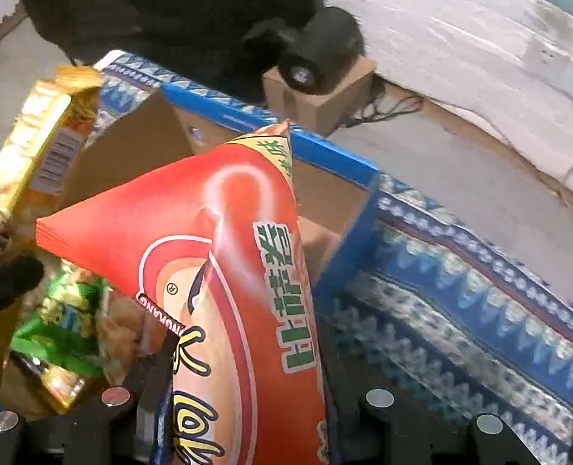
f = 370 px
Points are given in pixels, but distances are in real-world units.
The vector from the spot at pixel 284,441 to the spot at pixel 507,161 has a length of 94 cm.
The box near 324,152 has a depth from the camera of 26 cm.
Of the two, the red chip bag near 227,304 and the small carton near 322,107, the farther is the small carton.
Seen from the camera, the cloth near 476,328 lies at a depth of 29 cm.
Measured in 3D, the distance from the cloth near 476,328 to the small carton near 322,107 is 62 cm.
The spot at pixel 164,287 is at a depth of 9 cm.
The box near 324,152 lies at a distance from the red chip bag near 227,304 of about 20 cm.
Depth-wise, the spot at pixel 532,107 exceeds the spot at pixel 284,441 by 58 cm.
